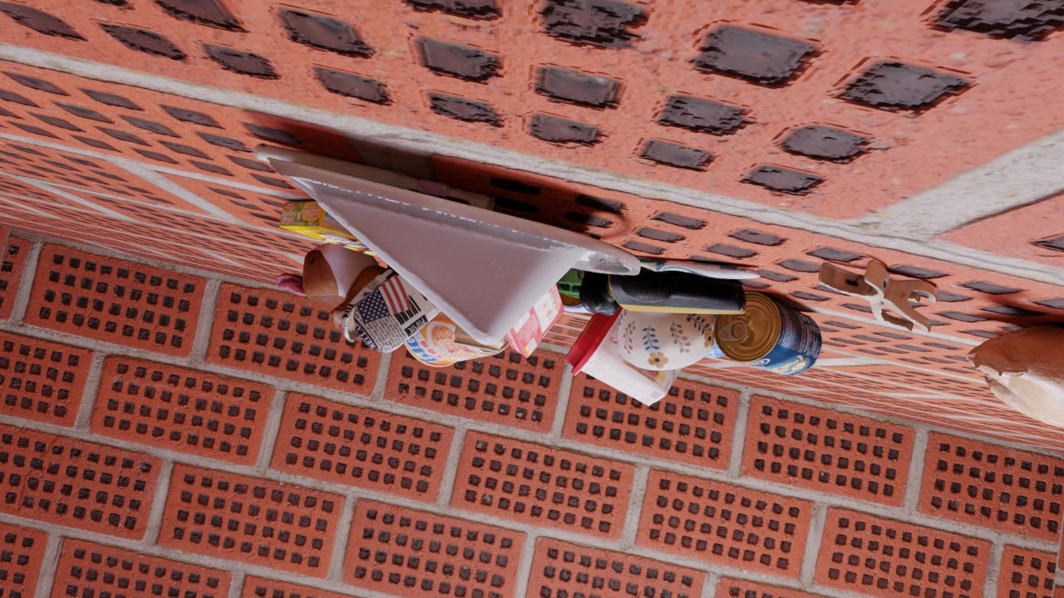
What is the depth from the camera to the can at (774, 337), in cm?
83.2
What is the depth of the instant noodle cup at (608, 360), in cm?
95.1
